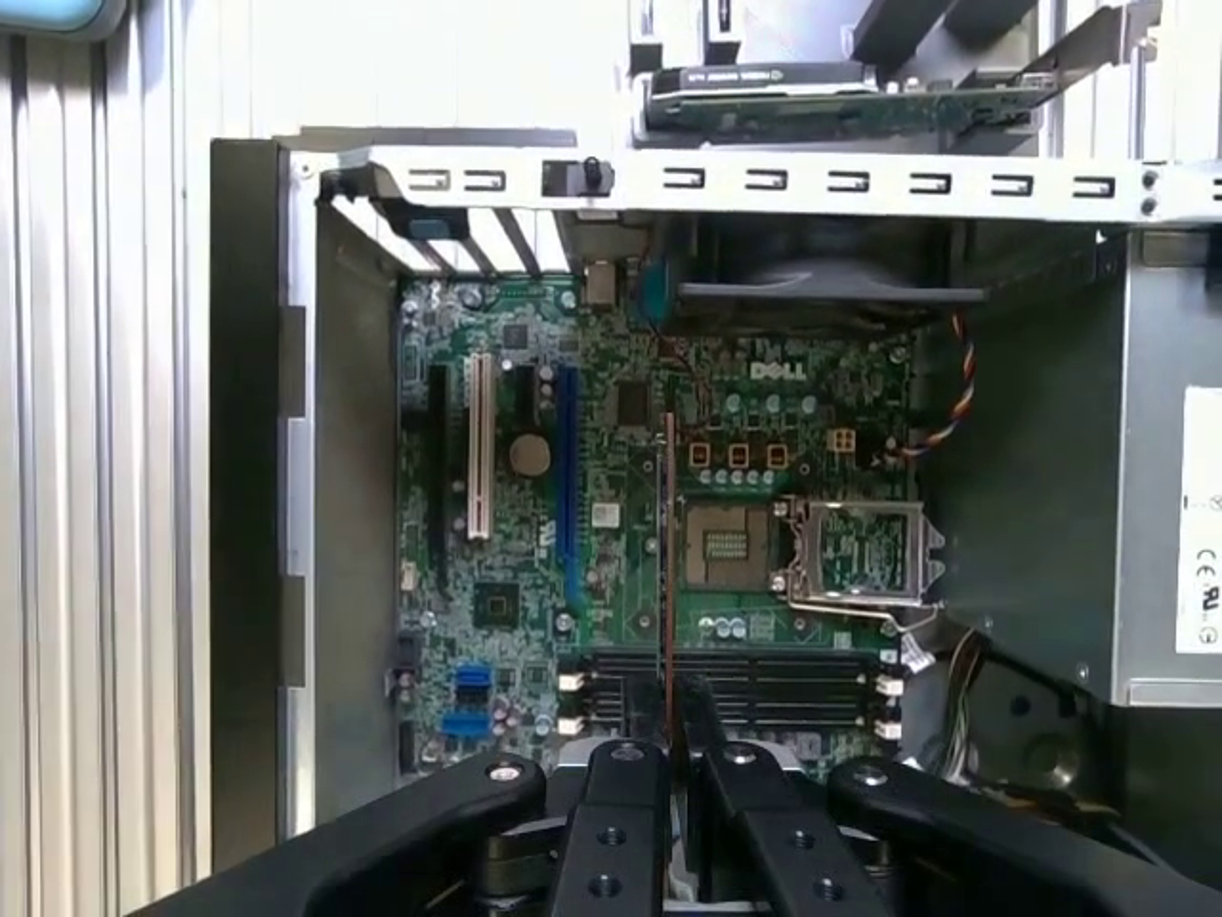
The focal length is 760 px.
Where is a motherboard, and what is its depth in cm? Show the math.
Position in the image: (579, 444)
Edge pixels: (400, 526), (908, 542)
Span in pixels = √((908 − 400)² + (542 − 526)²) = 508 px
Physical span ≈ 24.2 cm
Depth = focal length × physical span ÷ span in pixels = 760 × 24.2 ÷ 508 = 36.2 cm
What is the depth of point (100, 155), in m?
0.372
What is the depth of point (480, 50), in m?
0.366
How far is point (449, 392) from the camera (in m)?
0.359
